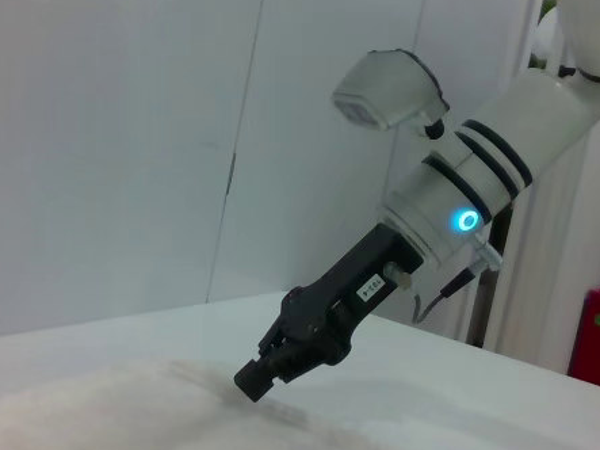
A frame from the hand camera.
1. Compared with the surface at [513, 347], is the surface at [486, 374] closer to the camera? Format: JSON
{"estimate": true}
2. Tell me how far into the scene the surface at [560, 95] sits, measured from the camera. Answer in cm. Roughly is fine. Format: JSON
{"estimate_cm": 52}
3. How far back from the lens is the surface at [202, 138], in cm? Roughly is fine. Format: JSON
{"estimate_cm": 79}
4. Which is nearer to the camera, would you say: the surface at [263, 377] or the surface at [555, 342]? Format: JSON
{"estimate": "surface at [263, 377]"}
5. What is the distance between the camera and the surface at [566, 225], in cm? Roughly is fine. Format: JSON
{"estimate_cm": 248}
6. How far is the surface at [486, 374] away from the surface at [202, 138], in cm? Roughly is fine. Format: JSON
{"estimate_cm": 34}
